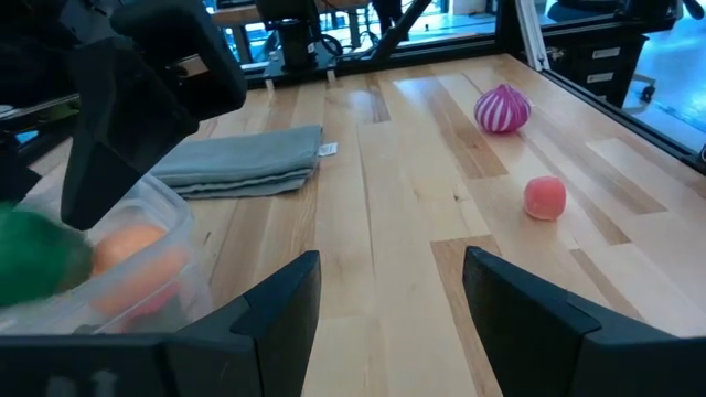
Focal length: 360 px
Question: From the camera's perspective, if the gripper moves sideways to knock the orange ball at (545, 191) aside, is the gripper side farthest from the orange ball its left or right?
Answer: Left

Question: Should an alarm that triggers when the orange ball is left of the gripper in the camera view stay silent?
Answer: Yes

